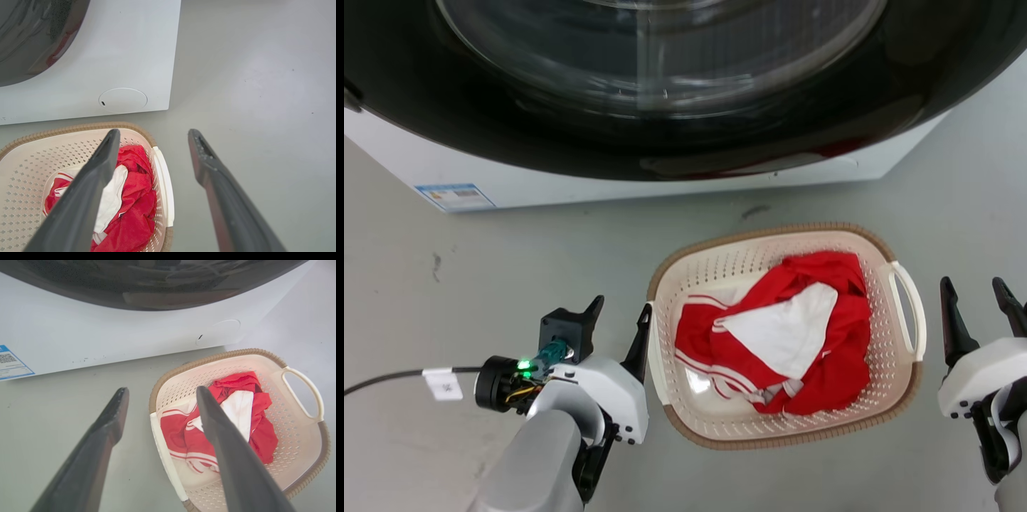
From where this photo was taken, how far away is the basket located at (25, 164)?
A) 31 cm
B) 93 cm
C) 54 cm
A
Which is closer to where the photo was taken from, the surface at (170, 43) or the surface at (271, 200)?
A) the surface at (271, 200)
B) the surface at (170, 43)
B
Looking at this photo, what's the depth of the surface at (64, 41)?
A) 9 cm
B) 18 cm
B
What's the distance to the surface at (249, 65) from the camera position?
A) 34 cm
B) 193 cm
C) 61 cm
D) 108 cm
C
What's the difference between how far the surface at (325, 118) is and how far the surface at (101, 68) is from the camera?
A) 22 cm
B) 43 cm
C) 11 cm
A
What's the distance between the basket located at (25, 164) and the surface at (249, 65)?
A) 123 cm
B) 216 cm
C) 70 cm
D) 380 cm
C
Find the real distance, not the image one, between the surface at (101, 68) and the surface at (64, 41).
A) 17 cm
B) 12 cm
B
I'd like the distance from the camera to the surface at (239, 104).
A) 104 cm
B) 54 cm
B
